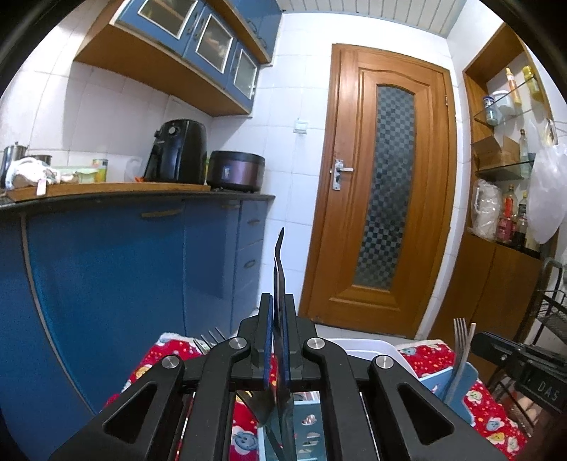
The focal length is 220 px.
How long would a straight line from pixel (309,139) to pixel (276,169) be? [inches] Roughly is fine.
11
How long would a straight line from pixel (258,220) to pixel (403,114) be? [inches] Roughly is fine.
44
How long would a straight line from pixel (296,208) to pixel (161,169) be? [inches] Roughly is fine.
32
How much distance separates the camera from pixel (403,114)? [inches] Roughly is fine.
39
